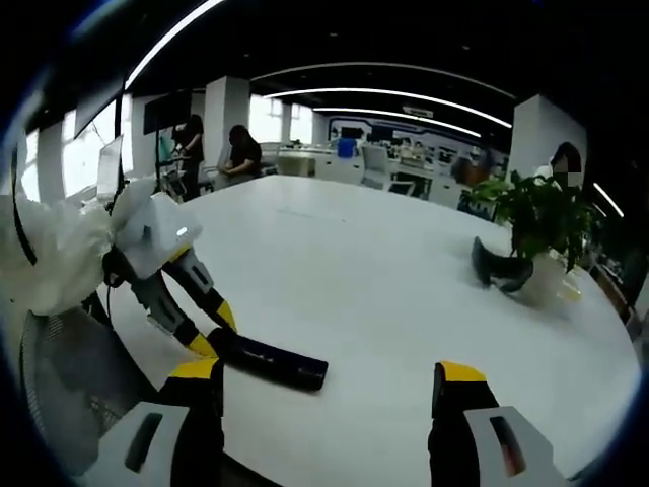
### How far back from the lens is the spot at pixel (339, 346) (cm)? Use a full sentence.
From the lens, the spot at pixel (339, 346) is about 25.9 centimetres away.

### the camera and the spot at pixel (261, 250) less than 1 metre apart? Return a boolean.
true

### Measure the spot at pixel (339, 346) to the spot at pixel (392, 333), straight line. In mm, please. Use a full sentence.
The distance from the spot at pixel (339, 346) to the spot at pixel (392, 333) is 81 millimetres.

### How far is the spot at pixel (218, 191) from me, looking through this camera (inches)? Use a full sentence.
The range from the camera to the spot at pixel (218, 191) is 35.5 inches.

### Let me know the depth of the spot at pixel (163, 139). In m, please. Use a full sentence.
Measured from the camera, the spot at pixel (163, 139) is 1.192 metres away.

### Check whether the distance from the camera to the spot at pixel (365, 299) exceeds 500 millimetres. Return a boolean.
false

